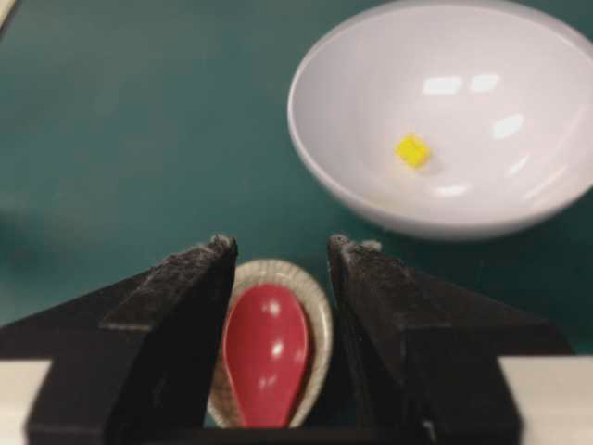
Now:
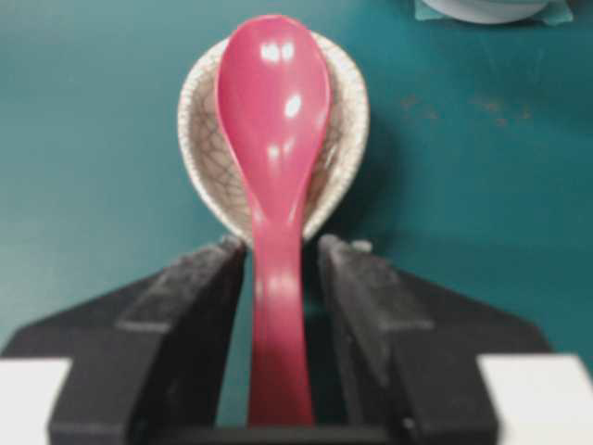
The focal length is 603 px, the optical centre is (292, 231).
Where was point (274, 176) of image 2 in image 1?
[259, 395]
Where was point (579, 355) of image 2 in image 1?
out of view
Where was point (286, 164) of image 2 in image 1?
[269, 385]
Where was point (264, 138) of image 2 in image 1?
[253, 361]
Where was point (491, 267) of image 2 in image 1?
out of view
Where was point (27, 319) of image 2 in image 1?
out of view
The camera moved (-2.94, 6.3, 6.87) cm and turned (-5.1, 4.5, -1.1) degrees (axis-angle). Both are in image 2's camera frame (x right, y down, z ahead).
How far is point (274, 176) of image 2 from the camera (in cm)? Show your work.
In image 1: (259, 395)
Lens distortion: small
With the camera's turn undone = (259, 395) rotated by (5.1, -4.5, 1.1) degrees = (210, 338)
Parallax in y = 338 - 176 = 162 px
Pixels from centre = 338 - 231 = 107 px
Depth = (focal length * move down - pixels from centre * move ahead) / parallax = (603 * 6.3 - 107 * 6.87) / 162 = (3798.9 - 735.09) / 162 = 3063.81 / 162 = 18.9 cm
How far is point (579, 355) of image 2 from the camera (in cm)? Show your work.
In image 1: out of view, so can't triangulate
Depth by eye ~ 18.4 cm
